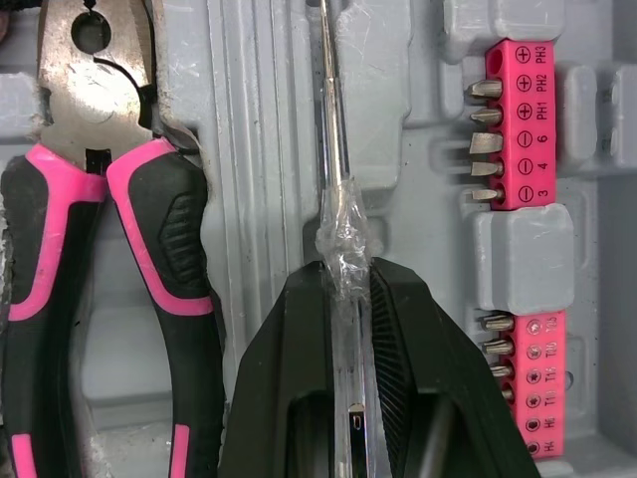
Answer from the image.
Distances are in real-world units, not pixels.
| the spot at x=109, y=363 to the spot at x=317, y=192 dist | 7.7 centimetres |
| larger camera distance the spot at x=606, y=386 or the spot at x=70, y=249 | the spot at x=606, y=386 |
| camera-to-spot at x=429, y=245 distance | 11.7 centimetres |
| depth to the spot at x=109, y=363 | 11.2 centimetres |
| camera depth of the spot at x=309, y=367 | 6.2 centimetres |
